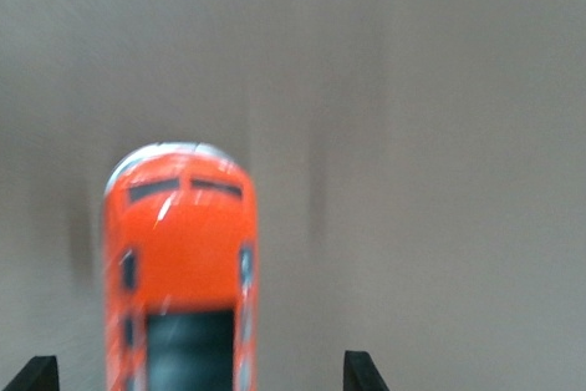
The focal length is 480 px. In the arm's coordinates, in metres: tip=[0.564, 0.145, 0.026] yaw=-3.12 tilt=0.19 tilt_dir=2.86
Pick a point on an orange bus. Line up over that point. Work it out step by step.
Orange bus: pixel (178, 203)
Spot straight below the gripper: (203, 363)
Offset right in the picture ≈ -0.008 m
Offset up in the picture ≈ 0.056 m
Picture right, in the arm's axes = (cos(yaw), sin(yaw)) = (cos(-3.12), sin(-3.12)) = (-1.000, -0.022)
Picture up, in the arm's axes = (-sin(yaw), cos(yaw)) = (0.022, -1.000)
Move = offset right * picture right + offset up * picture up = -0.008 * (-1.000, -0.022) + 0.056 * (0.022, -1.000) = (0.009, -0.056) m
New position = tip + move = (0.564, 0.145) + (0.009, -0.056) = (0.573, 0.089) m
Length of the move = sqrt(0.009^2 + (-0.056)^2) = 0.057 m
Lined up to begin with (within 0.02 m)? 0.057 >= 0.02, so no
